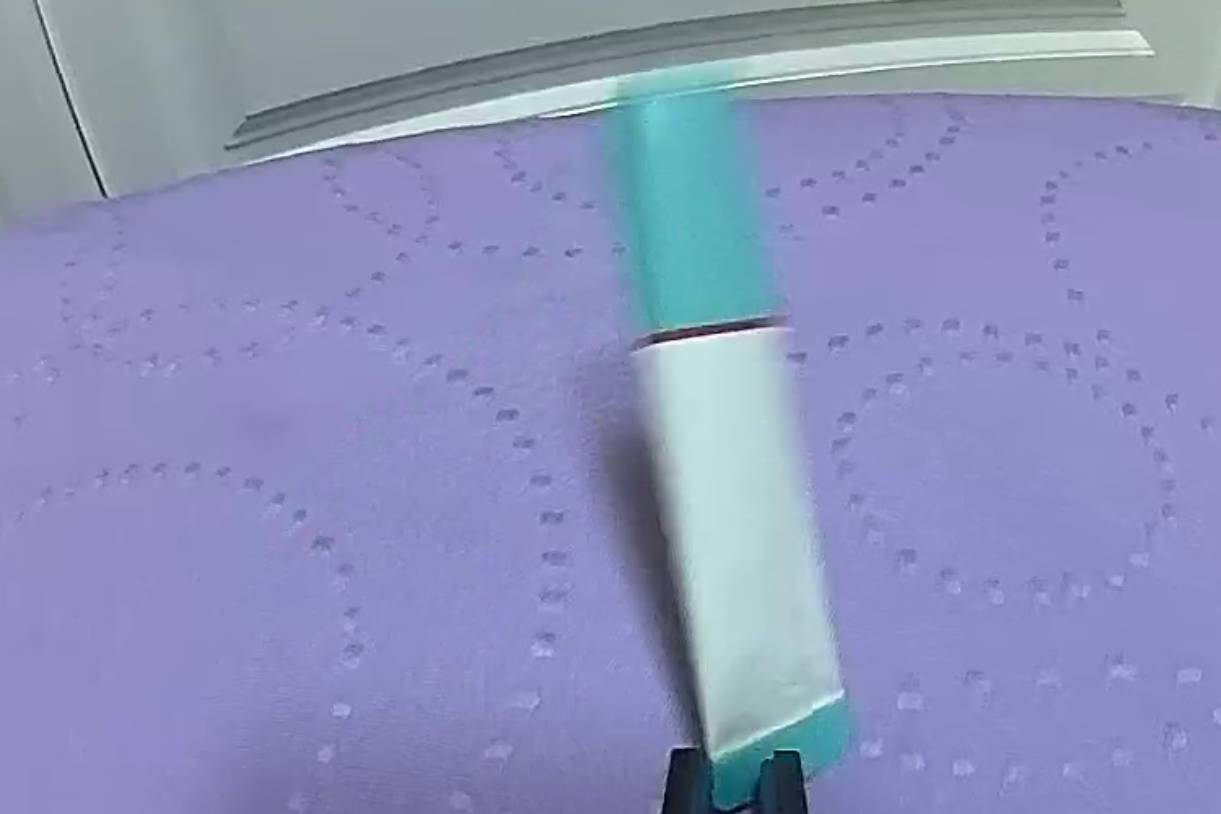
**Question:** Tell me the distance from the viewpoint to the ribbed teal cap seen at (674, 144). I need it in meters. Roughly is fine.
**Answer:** 0.12 m

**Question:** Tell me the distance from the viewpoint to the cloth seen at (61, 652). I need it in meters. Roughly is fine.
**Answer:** 0.14 m

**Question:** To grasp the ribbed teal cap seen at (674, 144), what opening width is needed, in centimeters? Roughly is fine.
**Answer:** 2 cm

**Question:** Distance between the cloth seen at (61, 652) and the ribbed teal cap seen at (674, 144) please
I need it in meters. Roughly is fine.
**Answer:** 0.13 m

